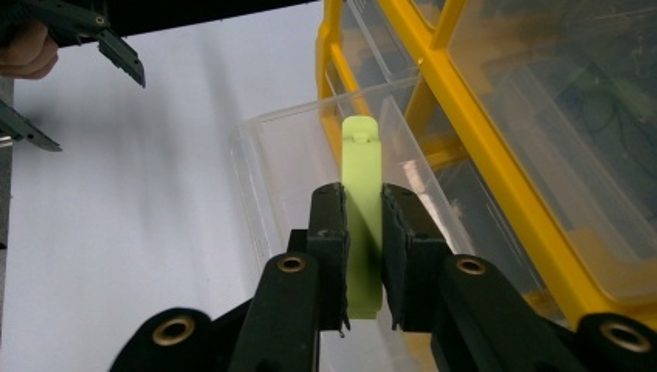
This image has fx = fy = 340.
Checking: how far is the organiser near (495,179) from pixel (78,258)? Close to 35.8cm.
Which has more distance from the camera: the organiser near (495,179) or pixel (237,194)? Pixel (237,194) is farther.
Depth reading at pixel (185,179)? About 35.4cm from the camera.
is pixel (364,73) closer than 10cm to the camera no
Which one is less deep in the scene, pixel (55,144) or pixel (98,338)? Pixel (55,144) sits closer.
